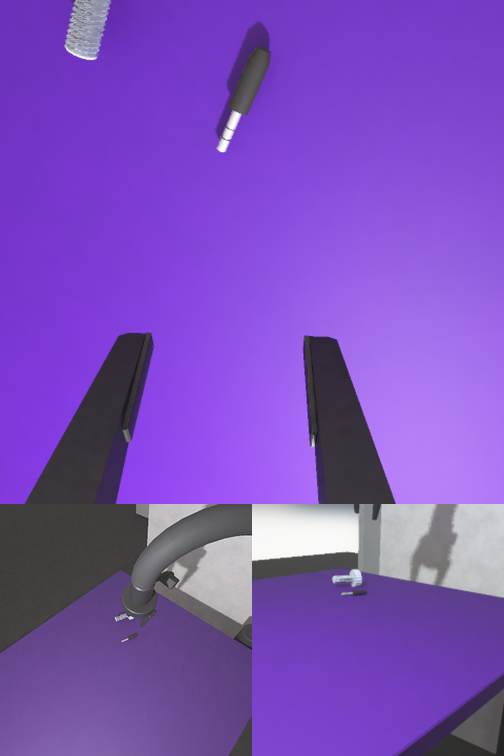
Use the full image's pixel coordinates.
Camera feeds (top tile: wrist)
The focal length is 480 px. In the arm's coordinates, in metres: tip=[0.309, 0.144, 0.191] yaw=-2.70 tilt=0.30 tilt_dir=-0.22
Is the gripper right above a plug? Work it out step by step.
Plug: at (246, 91)
Where the gripper would land: (323, 149)
Gap right in the picture: about -0.046 m
Gap up in the picture: about 0.036 m
Picture right, in the arm's axes = (cos(yaw), sin(yaw)) = (cos(-2.70), sin(-2.70)) = (-0.904, -0.427)
Picture up, in the arm's axes = (-sin(yaw), cos(yaw)) = (0.427, -0.904)
Move = gap right * picture right + gap up * picture up = -0.046 * (-0.904, -0.427) + 0.036 * (0.427, -0.904) = (0.057, -0.013) m
Goal = tip + move = (0.309, 0.144) + (0.057, -0.013) = (0.366, 0.131) m
Distance to move = sqrt(0.057^2 + (-0.013)^2) = 0.058 m
Lined up (within 0.02 m)? 0.058 >= 0.02, so no
